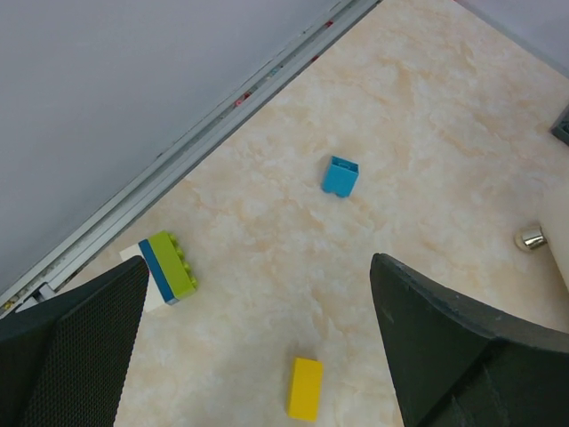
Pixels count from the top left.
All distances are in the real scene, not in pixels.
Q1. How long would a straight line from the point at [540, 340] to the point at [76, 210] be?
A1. 0.434 metres.

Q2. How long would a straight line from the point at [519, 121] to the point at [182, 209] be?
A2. 0.418 metres.

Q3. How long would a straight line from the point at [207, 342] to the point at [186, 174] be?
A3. 0.182 metres.

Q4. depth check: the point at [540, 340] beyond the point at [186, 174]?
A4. No.

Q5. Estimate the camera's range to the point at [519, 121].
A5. 0.486 metres.

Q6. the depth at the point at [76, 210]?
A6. 0.406 metres.

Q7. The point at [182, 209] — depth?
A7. 0.404 metres.

